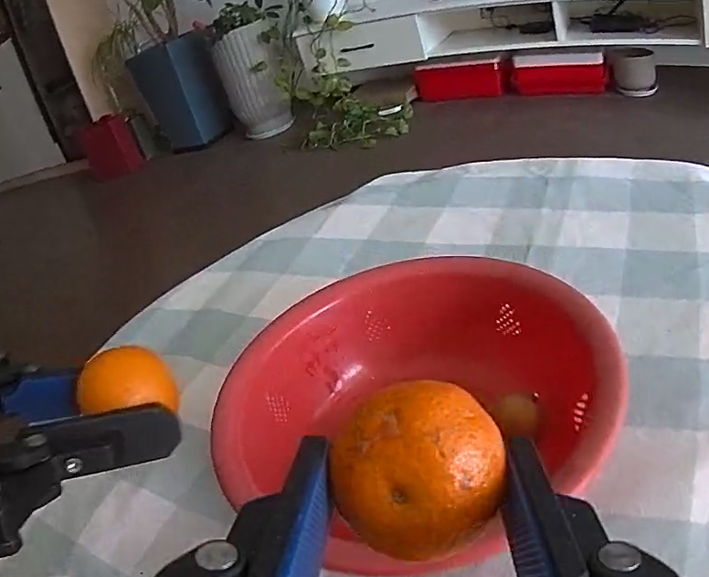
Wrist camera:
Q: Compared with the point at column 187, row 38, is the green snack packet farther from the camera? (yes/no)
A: I'd need a view that shows the green snack packet, and this one doesn't.
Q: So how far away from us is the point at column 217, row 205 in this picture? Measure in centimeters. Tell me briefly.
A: Its depth is about 197.4 cm.
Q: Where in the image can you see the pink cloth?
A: No pink cloth in view, so I can't say.
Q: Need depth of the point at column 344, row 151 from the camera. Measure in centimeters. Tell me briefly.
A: The depth is 199.5 cm.
